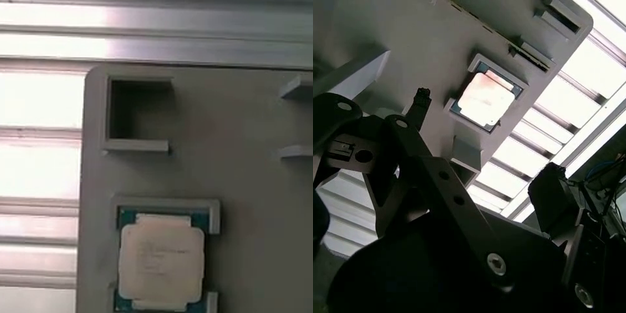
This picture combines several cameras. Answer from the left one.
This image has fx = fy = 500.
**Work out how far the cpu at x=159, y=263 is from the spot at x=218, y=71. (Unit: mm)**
108 mm

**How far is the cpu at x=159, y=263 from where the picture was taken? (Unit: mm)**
254 mm

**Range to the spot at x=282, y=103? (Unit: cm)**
27.0 cm

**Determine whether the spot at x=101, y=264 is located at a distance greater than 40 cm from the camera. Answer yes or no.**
no

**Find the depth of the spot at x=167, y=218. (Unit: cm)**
25.6 cm

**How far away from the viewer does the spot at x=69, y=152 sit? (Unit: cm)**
27.8 cm

